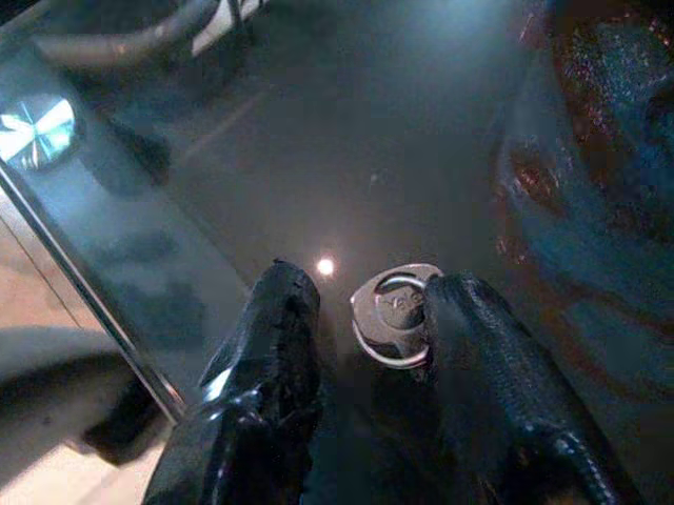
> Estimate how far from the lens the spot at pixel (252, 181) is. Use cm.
The camera is 12.8 cm from the spot at pixel (252, 181).
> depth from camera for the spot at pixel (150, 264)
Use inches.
Roughly 5.1 in from the viewpoint.
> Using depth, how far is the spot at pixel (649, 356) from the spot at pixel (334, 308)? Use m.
0.076 m
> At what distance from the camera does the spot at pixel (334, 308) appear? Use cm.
Estimated at 11.4 cm.
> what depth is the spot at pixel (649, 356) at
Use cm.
9.8 cm from the camera.
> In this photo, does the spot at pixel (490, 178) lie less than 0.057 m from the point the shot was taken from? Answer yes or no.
No
